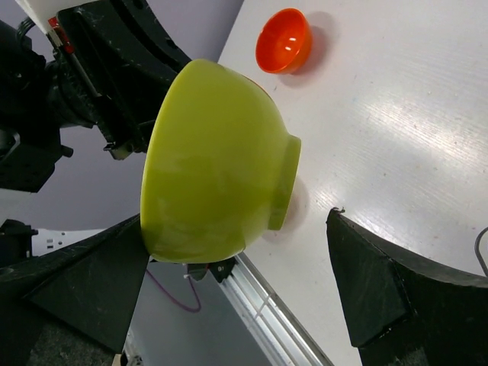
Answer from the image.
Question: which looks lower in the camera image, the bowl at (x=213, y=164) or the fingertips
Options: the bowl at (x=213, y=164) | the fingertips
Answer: the fingertips

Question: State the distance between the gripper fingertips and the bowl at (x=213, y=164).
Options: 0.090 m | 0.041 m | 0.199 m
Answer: 0.041 m

